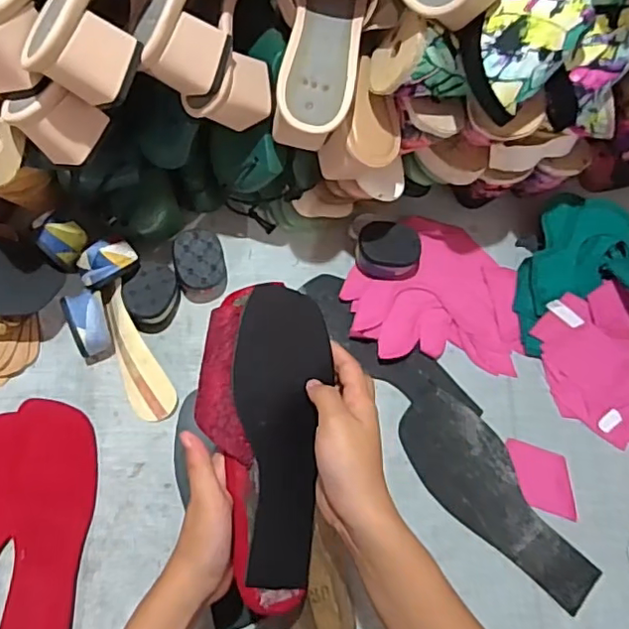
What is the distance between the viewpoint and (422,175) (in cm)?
58.8

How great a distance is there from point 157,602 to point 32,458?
204 mm

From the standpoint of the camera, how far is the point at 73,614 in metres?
0.48

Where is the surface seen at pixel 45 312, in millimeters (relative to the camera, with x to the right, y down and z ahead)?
(-280, -2, 572)

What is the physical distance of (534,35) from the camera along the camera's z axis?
0.42m

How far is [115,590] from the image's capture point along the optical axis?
0.49 metres

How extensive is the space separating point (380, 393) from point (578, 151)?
0.30 metres

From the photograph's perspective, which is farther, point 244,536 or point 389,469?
point 389,469

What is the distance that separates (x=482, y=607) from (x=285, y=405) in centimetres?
26.8

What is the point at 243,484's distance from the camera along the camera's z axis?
1.353 feet

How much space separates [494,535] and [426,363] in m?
0.16

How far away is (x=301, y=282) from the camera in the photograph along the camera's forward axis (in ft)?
2.00

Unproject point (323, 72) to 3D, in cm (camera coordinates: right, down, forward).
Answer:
(0.6, -18.6, 44.0)

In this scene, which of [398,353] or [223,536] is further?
[398,353]

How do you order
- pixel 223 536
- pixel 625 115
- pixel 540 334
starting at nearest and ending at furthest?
pixel 223 536, pixel 625 115, pixel 540 334

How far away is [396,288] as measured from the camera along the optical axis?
60.0 cm

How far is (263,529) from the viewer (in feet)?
1.36

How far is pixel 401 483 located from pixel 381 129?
31.9 cm

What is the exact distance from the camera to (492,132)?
0.48m

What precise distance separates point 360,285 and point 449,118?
0.19m

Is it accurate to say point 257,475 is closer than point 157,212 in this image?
Yes

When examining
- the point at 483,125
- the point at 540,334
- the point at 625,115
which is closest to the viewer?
the point at 483,125

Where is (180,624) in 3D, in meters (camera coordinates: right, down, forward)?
(-0.088, 0.201, 0.376)
